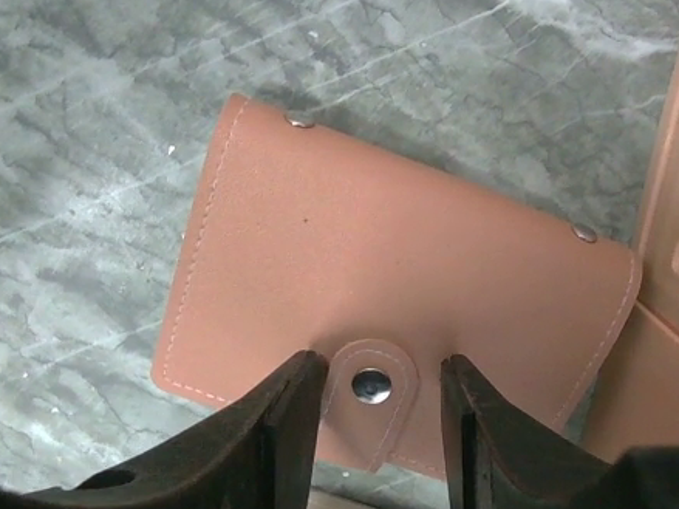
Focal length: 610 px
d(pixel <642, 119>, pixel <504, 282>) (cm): 5.4
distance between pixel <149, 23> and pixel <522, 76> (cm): 8.8
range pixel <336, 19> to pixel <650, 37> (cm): 7.4
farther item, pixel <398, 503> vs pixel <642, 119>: pixel <398, 503>
